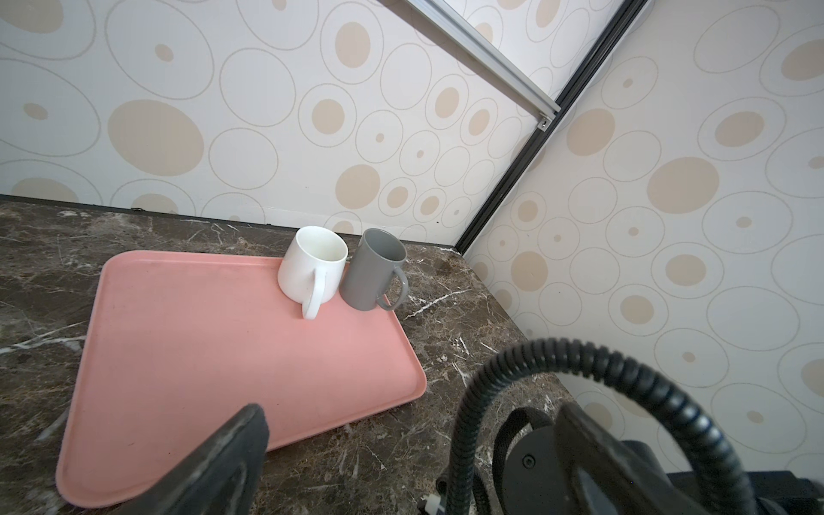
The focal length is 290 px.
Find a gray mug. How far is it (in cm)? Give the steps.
Location: (379, 258)
Edge pixels: (364, 310), (396, 238)
Size in the image = √((396 − 364)² + (310 − 238)²) = 79 px
Actual size ≈ 13.0 cm
Distance from the camera = focal length × actual size ÷ size in the image = 290 × 13.0 ÷ 79 = 47.7 cm
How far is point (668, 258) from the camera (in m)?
0.586
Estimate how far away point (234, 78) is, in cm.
41.4
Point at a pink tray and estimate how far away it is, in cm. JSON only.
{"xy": [201, 344], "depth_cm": 33.6}
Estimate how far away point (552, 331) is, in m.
0.747
